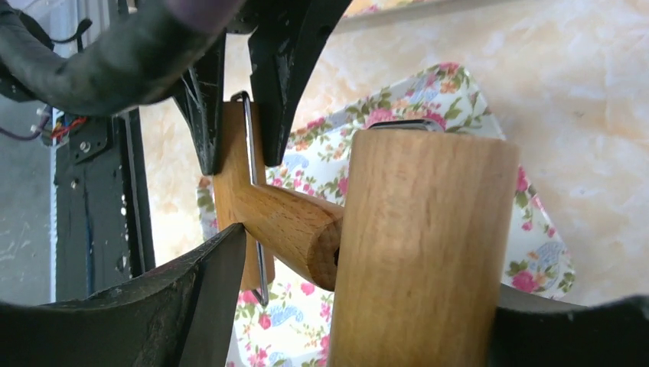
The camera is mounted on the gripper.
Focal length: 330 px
Input: Which direction, left or right as seen in the image, should the wooden rolling pin at pixel (x=294, y=221) be nudged to get it farther from the wooden roller at pixel (x=433, y=180)?
A) left
B) right
Output: A)
Input: To widen the gap between the wooden roller at pixel (x=433, y=180) and the wooden rolling pin at pixel (x=294, y=221) by nudging only the wooden rolling pin at pixel (x=294, y=221), which side of the wooden rolling pin at pixel (x=294, y=221) do you touch, right or left, in the camera's view?
A) right
B) left
Output: A)
Input: Suppose a depth-based mist overlay is applied to the picture. Which of the wooden rolling pin at pixel (x=294, y=221) or the wooden roller at pixel (x=433, y=180) would be hidden less by the mist?
A) the wooden roller
B) the wooden rolling pin
Output: A)
